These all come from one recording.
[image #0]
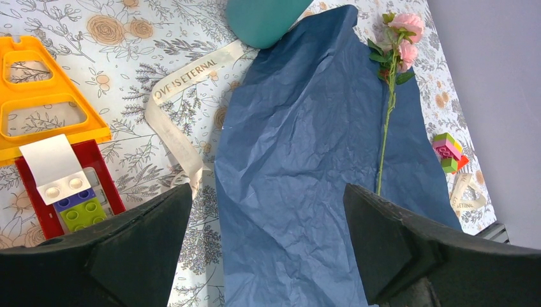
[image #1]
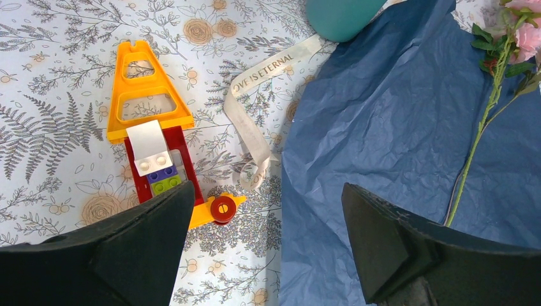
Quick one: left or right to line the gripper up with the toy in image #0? left
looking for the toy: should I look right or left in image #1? left
